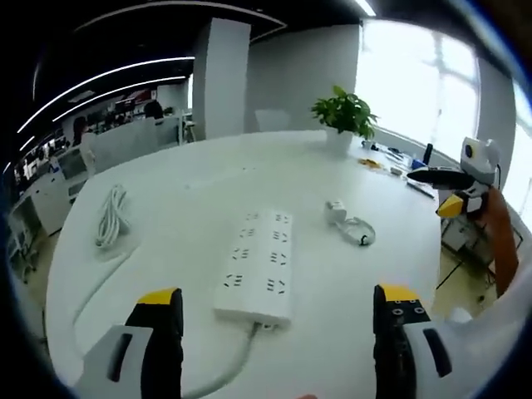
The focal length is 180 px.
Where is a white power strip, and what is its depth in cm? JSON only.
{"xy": [253, 293], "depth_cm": 18.2}
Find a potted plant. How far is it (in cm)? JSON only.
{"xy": [344, 112], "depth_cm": 71.7}
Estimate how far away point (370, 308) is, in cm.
18.8
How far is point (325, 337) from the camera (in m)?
0.161
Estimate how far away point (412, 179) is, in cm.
25.5
